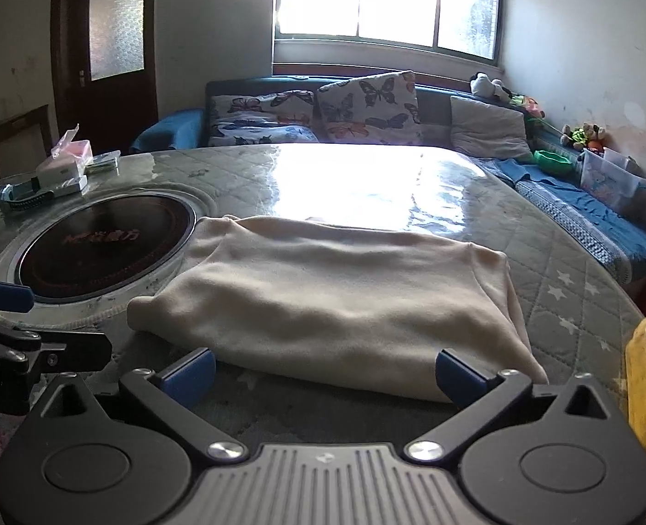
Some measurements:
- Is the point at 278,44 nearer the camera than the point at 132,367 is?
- no
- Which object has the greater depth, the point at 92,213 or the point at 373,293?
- the point at 92,213
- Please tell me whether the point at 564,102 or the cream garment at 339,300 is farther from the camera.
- the point at 564,102
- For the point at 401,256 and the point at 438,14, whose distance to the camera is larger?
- the point at 438,14
